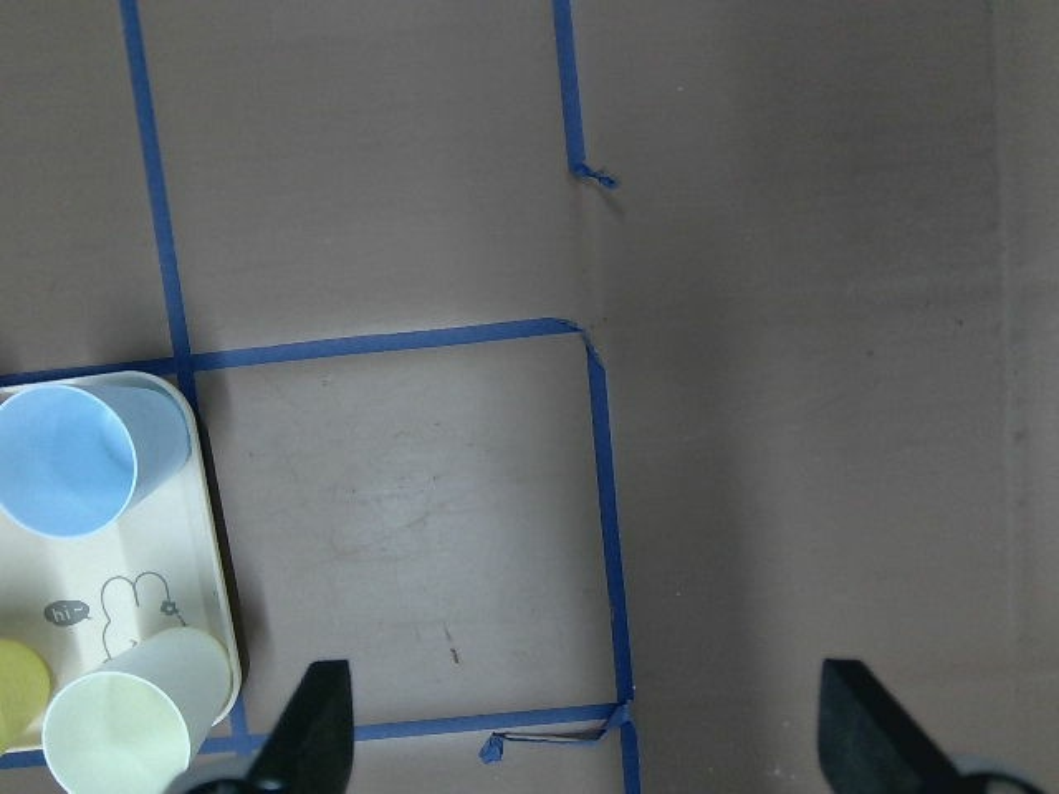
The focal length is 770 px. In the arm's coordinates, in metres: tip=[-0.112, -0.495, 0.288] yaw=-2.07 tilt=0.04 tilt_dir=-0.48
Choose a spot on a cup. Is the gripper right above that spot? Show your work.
Cup: pixel (86, 450)
Where the gripper would land: (559, 462)
Error right in the picture ~ -0.269 m
Error up in the picture ~ 0.015 m
Picture right, in the arm's axes = (cos(yaw), sin(yaw)) = (cos(-2.07), sin(-2.07)) = (-0.479, -0.878)
Picture up, in the arm's axes = (-sin(yaw), cos(yaw)) = (0.878, -0.479)
Move = error right * picture right + error up * picture up = -0.269 * (-0.479, -0.878) + 0.015 * (0.878, -0.479) = (0.142, 0.229) m
New position = tip + move = (-0.112, -0.495) + (0.142, 0.229) = (0.030, -0.266) m
Distance to move = sqrt(0.142**2 + 0.229**2) = 0.269 m
Lined up (within 0.02 m)? 0.269 >= 0.02, so no
